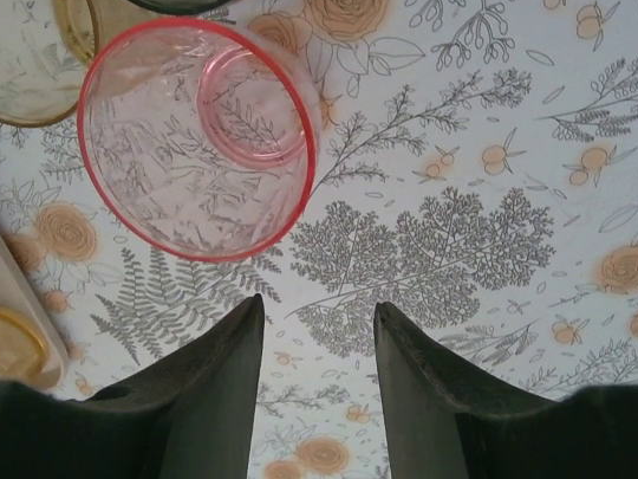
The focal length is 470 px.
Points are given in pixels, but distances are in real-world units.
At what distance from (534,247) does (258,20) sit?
18.4cm

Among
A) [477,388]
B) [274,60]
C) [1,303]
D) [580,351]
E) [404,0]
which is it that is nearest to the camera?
[477,388]

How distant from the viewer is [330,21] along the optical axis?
217 mm

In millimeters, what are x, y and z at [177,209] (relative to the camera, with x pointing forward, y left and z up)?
(196, 59, 12)

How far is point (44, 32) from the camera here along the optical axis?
0.24 metres

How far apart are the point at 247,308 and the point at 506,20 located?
0.566ft

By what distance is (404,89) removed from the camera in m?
0.23

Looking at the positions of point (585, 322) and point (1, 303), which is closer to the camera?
point (585, 322)

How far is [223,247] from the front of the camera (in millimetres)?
179

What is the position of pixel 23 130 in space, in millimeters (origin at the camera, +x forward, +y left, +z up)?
(264, 168, 62)

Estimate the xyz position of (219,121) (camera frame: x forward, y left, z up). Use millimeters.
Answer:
(245, 52, 62)

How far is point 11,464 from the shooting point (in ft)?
0.11

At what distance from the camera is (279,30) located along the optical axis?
0.728ft

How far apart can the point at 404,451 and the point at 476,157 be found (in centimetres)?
17.6

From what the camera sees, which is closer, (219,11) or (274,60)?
(274,60)

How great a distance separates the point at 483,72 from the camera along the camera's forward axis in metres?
0.22

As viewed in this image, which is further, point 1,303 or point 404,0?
point 1,303

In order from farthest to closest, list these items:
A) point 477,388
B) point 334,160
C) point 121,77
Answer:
point 334,160
point 121,77
point 477,388

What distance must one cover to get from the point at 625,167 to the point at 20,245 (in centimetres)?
35.3

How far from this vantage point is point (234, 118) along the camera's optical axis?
24.4 centimetres

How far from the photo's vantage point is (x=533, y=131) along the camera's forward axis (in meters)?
0.23

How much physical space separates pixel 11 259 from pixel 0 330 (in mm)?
49
